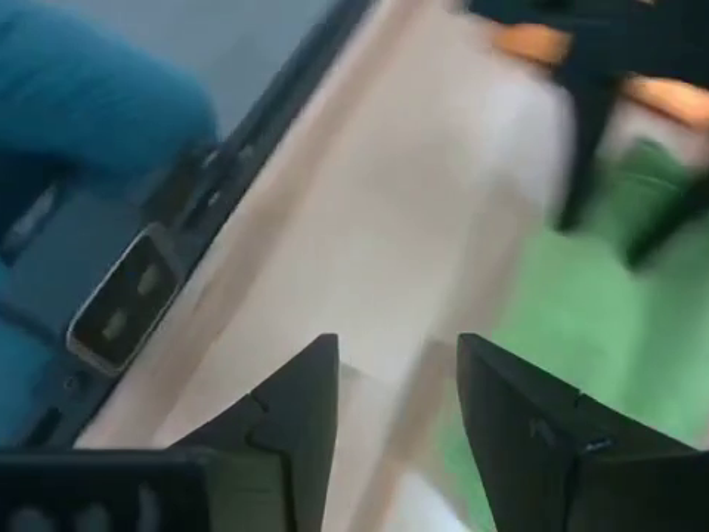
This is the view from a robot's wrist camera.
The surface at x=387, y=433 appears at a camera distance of 185 millimetres.
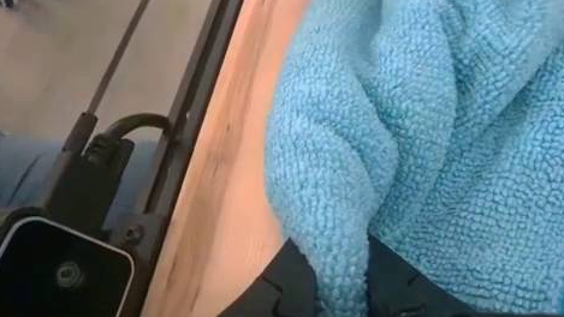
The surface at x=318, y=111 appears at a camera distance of 104 millimetres.
